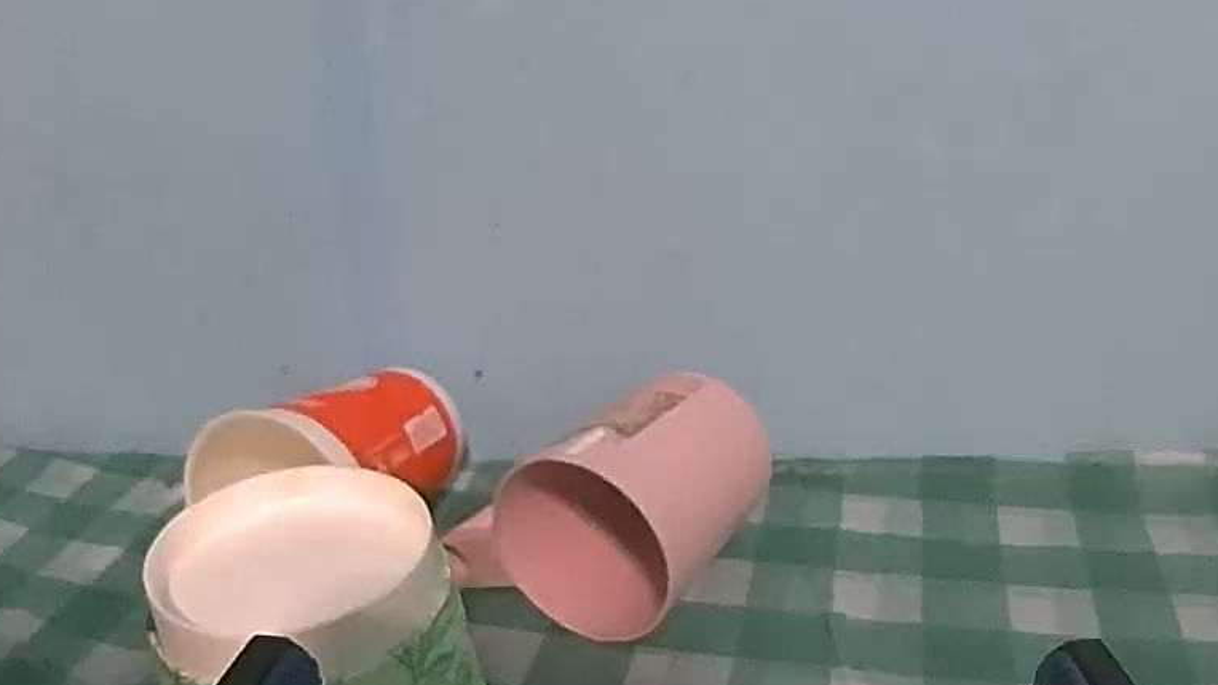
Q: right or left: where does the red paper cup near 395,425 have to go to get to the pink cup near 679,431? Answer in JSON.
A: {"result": "right"}
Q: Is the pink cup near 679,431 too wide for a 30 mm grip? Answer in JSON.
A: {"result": true}
